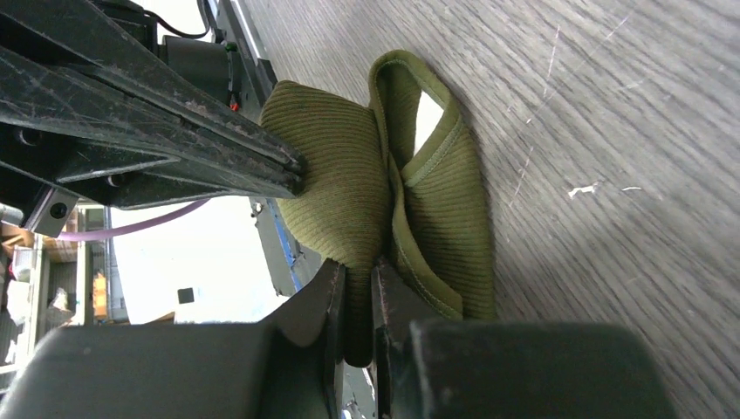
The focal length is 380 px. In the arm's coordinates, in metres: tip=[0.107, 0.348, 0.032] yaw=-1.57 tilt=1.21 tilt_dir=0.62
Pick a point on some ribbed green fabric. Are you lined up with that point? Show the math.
Ribbed green fabric: at (358, 218)
Where the gripper would land, going straight down: (406, 255)
Offset right in the picture ≈ 0.019 m, ignoring height (the point only appears left of the landing spot because of the viewpoint)
Offset up in the picture ≈ 0.017 m
Picture right, in the arm's axes = (cos(yaw), sin(yaw)) = (cos(-1.57), sin(-1.57)) = (0.001, -1.000)
Picture up, in the arm's axes = (-sin(yaw), cos(yaw)) = (1.000, 0.001)
Move = offset right * picture right + offset up * picture up = 0.019 * (0.001, -1.000) + 0.017 * (1.000, 0.001) = (0.017, -0.019) m
New position = tip + move = (0.107, 0.348) + (0.017, -0.019) = (0.124, 0.329) m
Length of the move = sqrt(0.017^2 + (-0.019)^2) = 0.025 m
Lined up (within 0.02 m)? 0.025 >= 0.02, so no
